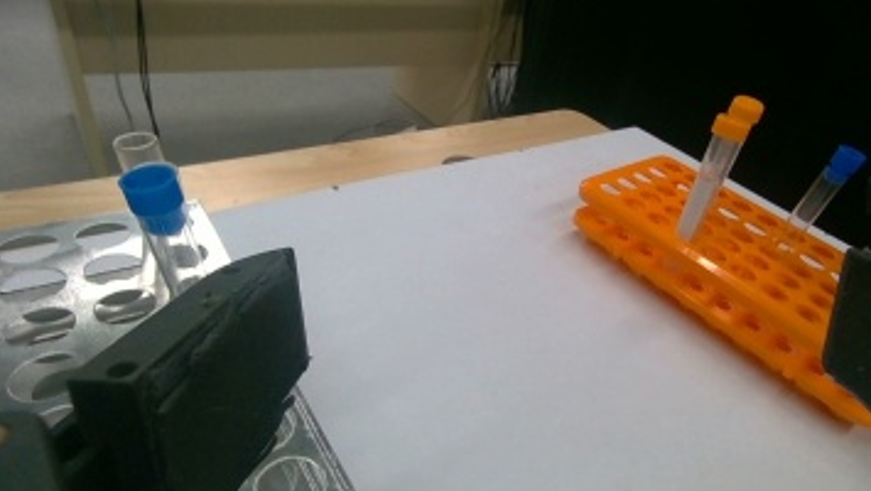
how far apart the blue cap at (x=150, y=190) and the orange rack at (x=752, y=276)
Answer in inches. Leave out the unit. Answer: 13
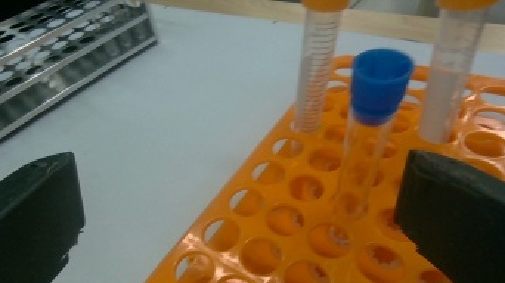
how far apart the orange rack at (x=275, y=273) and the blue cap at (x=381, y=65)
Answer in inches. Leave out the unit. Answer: 4
